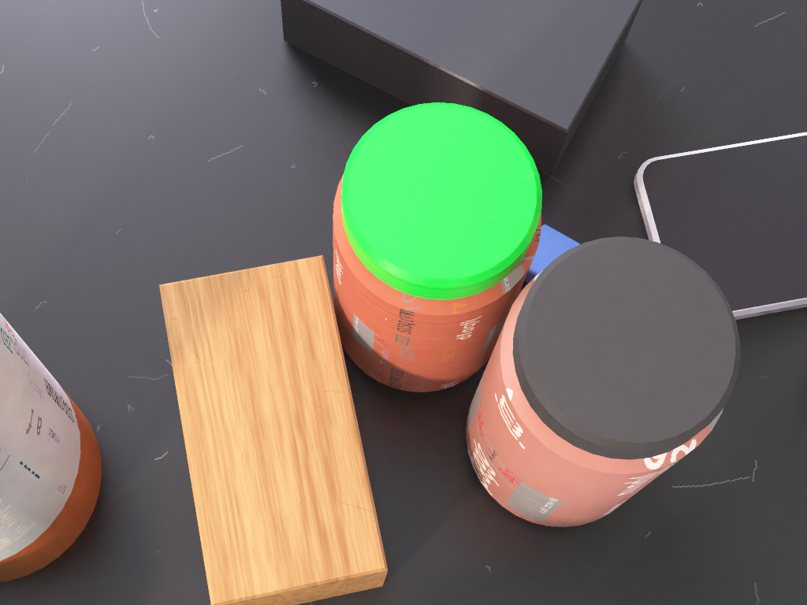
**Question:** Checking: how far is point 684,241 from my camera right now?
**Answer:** 19.3 inches

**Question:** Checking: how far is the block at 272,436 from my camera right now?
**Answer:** 16.2 inches

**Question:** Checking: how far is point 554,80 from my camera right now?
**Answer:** 18.6 inches

